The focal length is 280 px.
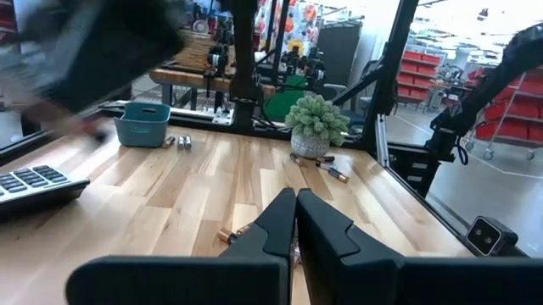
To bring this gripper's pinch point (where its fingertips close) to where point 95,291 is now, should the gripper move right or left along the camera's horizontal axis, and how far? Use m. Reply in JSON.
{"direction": "left", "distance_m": 0.034}

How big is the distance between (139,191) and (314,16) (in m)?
4.30

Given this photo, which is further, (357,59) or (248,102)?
(357,59)

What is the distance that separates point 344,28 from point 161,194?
15.436 ft

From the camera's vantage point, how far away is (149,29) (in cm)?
15.5

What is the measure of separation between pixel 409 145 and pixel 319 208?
0.86 m

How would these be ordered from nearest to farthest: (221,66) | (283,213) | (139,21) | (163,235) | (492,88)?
(283,213), (139,21), (163,235), (492,88), (221,66)

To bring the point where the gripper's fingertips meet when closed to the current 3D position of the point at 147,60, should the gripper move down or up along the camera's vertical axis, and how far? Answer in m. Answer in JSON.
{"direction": "up", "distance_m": 0.074}

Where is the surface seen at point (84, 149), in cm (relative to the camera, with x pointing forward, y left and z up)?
(52.8, 36.6, 1.0)

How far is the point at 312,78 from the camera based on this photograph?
1.75 m

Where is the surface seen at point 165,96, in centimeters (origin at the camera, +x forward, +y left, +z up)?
(179.2, 70.2, 38.5)

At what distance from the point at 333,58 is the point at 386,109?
4.08 metres

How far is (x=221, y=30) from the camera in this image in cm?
182.7

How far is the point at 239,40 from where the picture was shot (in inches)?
23.43

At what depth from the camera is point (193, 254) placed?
327 mm

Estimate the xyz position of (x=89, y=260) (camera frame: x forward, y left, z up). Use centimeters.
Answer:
(29.3, 19.8, -11.4)

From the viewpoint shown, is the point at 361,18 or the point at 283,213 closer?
the point at 283,213

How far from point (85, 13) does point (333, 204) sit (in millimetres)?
437

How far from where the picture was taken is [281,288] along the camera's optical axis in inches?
1.49

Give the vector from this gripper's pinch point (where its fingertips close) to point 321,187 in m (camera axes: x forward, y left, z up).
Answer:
(0.433, -0.086, -0.046)

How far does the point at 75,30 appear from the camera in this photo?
5.38 inches

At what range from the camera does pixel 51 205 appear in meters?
0.36

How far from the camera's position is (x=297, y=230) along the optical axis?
93 millimetres

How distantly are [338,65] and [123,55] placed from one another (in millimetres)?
4798

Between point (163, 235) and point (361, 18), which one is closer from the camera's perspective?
point (163, 235)

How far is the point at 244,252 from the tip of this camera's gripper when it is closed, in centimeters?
5.3

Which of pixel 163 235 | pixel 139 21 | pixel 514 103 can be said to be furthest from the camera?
pixel 514 103
